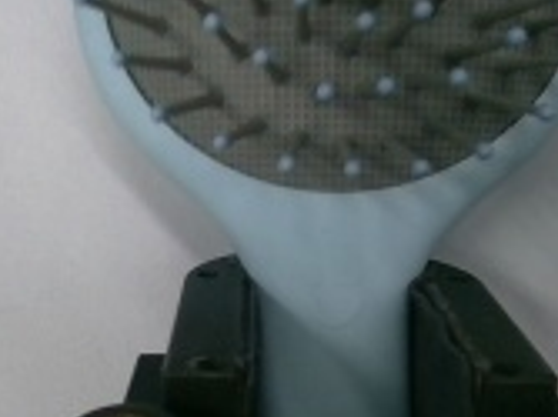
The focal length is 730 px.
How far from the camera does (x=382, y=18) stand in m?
0.081

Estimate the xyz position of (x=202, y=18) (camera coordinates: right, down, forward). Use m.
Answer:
(-0.009, -0.021, 0.082)

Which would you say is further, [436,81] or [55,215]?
[55,215]

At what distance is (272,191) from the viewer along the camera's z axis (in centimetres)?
8.2

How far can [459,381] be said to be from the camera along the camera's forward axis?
0.070 m

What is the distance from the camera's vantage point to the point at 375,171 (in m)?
0.082

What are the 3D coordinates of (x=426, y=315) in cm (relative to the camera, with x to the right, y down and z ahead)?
(1.6, 1.2, 8.0)

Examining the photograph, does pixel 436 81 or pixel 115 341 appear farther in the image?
pixel 115 341

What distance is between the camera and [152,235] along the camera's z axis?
0.109 metres

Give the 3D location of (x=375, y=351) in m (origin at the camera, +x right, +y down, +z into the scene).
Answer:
(0.011, 0.016, 0.083)

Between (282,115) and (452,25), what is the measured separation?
2.1 centimetres

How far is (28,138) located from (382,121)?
0.190ft

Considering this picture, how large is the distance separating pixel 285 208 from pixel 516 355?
0.029 metres

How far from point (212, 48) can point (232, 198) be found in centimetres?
1.7

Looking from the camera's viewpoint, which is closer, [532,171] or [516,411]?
[516,411]

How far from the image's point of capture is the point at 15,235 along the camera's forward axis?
0.110 meters

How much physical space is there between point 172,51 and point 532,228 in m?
0.058

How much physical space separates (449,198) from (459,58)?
1.5cm

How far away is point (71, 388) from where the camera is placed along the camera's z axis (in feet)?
0.355

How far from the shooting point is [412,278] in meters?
0.084

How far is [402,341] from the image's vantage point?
8.3 centimetres
